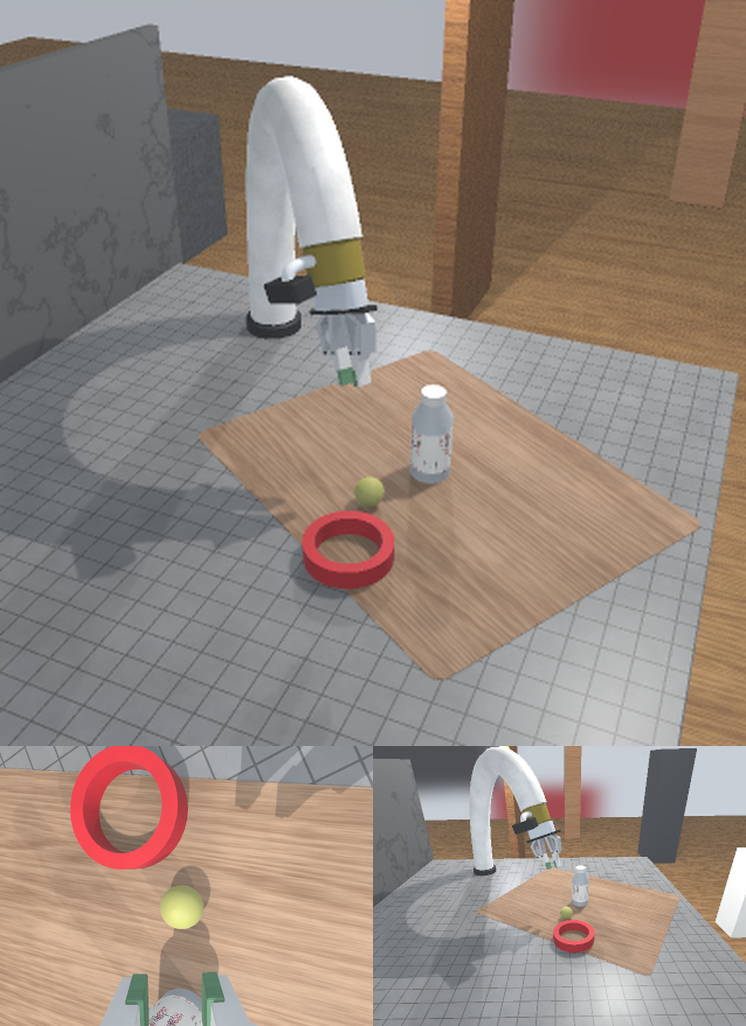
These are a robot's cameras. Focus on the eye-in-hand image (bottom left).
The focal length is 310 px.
The forward offset of the roll of tape from the gripper's fingertips along the approach axis is 183 mm.
The Euclidean distance from the gripper fingertips to the ball is 117 mm.
The horizontal offset in the image from the tool tip to the roll of tape is 72 mm to the left.
In the tool frame, the roll of tape's up/down displacement from the approach line is 93 mm up.
